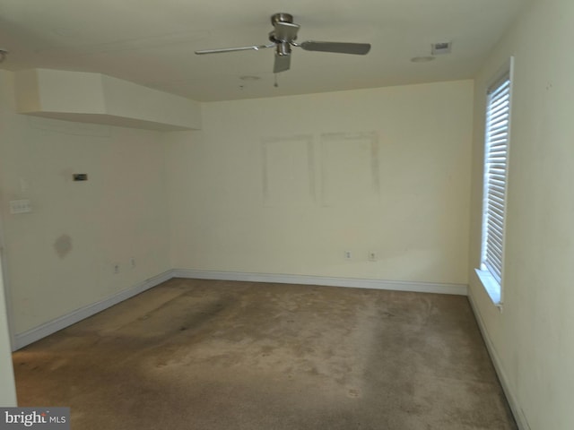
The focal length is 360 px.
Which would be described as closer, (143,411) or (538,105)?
(538,105)

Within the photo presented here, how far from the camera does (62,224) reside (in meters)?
3.76

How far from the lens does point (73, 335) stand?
3.61 meters

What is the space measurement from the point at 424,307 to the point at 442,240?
0.89 meters

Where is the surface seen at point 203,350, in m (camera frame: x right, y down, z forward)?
(-0.75, 1.22, 3.22)

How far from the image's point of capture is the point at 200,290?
4.91 meters

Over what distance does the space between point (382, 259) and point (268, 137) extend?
7.29 feet

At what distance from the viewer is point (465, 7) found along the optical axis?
7.18 ft

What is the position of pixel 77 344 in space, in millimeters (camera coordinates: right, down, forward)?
(-1985, 1228, 3408)

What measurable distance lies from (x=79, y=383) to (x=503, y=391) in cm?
311

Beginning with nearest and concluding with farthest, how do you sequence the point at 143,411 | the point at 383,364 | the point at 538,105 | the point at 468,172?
the point at 538,105
the point at 143,411
the point at 383,364
the point at 468,172

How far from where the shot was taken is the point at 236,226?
522 cm

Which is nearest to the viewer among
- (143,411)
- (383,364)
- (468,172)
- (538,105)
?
(538,105)

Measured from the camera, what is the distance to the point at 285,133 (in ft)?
15.8

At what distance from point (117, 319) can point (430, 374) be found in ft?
10.6

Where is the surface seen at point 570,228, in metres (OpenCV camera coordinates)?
(1.19, 0.06, 1.51)

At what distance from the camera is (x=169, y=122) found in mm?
4445

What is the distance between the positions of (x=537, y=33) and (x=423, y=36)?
2.74 ft

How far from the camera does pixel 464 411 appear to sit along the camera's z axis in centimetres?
233

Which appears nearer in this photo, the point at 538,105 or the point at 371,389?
the point at 538,105

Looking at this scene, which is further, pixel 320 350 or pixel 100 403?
pixel 320 350

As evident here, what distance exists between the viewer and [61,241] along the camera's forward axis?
3.76 m

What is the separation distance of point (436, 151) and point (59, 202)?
4.23 metres
